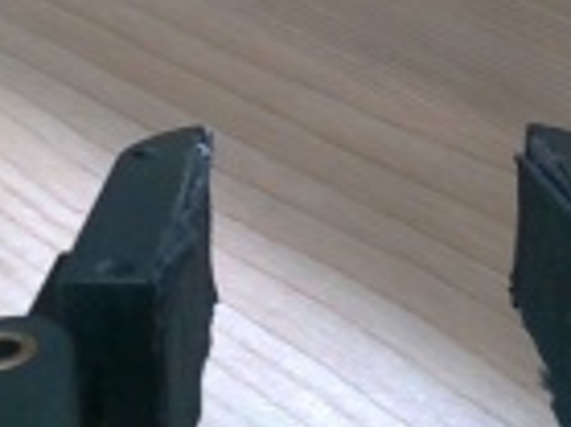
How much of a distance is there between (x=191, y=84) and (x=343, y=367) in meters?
0.082

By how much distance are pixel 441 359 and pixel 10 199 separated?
0.322 ft

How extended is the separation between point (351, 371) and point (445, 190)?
45 millimetres

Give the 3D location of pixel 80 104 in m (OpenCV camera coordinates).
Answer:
(-0.049, -0.026, 0.211)

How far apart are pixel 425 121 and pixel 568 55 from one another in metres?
0.040

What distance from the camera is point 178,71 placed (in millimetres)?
214

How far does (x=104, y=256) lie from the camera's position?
76 millimetres

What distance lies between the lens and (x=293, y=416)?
160 mm

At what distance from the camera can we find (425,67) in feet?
0.683

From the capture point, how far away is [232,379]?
16.5cm

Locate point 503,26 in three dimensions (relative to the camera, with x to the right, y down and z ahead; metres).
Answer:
(0.053, -0.046, 0.214)

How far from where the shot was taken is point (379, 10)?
0.222 metres

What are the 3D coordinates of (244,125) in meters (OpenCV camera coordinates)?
(-0.009, -0.020, 0.202)

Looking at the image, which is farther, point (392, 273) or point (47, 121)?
point (47, 121)

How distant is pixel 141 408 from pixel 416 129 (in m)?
0.133

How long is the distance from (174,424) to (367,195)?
114 mm

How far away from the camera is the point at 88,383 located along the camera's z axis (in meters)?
0.075

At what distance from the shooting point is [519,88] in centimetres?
20.2

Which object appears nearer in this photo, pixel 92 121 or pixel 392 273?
pixel 392 273

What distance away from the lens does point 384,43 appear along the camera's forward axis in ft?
0.704
